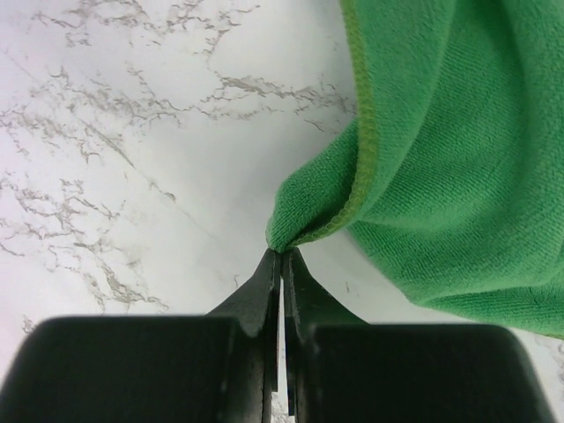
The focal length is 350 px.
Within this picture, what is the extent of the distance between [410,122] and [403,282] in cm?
7.0

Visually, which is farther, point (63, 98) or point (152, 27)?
point (63, 98)

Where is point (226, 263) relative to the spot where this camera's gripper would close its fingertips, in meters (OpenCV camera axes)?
(-0.033, 0.010, 0.047)

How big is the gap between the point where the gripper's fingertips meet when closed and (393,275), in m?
0.052

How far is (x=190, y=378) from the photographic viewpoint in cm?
3.1

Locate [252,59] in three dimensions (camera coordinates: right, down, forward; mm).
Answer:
(-18, -81, 182)

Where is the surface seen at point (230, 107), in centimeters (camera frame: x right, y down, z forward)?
(-3.1, -5.7, 18.8)

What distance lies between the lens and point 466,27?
0.448ft

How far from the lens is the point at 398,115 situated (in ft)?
0.431

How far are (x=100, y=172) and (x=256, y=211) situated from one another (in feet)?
0.361

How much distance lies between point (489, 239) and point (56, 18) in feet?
0.911

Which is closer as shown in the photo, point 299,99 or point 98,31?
point 299,99

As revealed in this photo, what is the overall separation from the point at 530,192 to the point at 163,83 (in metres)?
0.190

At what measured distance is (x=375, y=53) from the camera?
0.409ft

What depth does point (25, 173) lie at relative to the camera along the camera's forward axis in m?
0.239

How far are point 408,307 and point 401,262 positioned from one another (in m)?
0.031

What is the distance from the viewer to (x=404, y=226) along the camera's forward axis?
14.7cm

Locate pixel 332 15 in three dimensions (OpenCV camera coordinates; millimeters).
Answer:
(22, -96, 167)

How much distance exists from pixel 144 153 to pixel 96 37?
0.262 feet

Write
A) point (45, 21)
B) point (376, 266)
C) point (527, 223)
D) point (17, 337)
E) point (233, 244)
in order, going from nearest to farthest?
point (527, 223), point (376, 266), point (233, 244), point (45, 21), point (17, 337)

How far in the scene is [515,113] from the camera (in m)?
0.132

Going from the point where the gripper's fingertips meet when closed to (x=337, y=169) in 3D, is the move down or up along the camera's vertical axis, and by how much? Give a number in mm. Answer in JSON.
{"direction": "up", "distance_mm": 36}

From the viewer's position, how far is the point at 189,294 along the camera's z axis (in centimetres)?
20.6

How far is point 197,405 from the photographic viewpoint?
0.096 ft

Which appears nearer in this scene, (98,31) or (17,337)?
(98,31)

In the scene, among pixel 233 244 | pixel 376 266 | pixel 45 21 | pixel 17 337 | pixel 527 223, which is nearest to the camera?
pixel 527 223

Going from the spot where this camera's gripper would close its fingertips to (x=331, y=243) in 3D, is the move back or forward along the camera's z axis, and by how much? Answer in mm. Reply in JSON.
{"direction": "forward", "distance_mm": 27}
